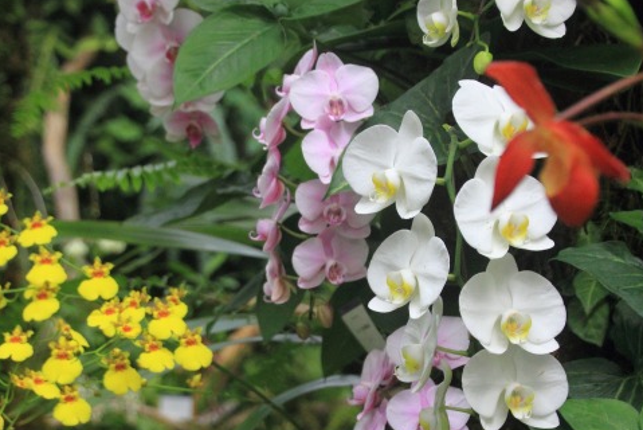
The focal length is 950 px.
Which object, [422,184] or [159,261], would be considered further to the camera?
[159,261]

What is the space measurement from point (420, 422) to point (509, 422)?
0.19m

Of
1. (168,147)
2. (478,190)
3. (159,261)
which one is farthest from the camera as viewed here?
(159,261)

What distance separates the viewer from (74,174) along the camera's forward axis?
11.7 ft

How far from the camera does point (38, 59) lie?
10.0ft

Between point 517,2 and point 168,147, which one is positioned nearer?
point 517,2

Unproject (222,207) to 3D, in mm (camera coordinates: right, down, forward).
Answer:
(-168, -12, 1598)

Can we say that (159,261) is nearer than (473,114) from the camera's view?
No

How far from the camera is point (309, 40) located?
114cm

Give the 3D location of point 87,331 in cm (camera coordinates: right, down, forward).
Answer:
(-62, 31, 250)

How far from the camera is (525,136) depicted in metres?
0.45

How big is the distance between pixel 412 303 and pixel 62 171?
2.53m

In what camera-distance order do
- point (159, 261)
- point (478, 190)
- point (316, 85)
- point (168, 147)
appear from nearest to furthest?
point (478, 190)
point (316, 85)
point (168, 147)
point (159, 261)

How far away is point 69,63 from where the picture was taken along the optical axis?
12.1ft

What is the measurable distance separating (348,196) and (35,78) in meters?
1.87

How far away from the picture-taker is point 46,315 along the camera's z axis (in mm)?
1015

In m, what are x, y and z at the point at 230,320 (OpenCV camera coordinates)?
(-0.14, 0.16, 1.43)

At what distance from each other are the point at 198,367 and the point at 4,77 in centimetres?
176

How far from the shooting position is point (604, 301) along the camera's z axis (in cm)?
99

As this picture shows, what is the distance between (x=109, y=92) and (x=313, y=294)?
2.82 m

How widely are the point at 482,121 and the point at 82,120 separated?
3.12m

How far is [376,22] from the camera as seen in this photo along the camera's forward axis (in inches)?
47.3

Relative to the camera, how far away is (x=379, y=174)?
86 cm
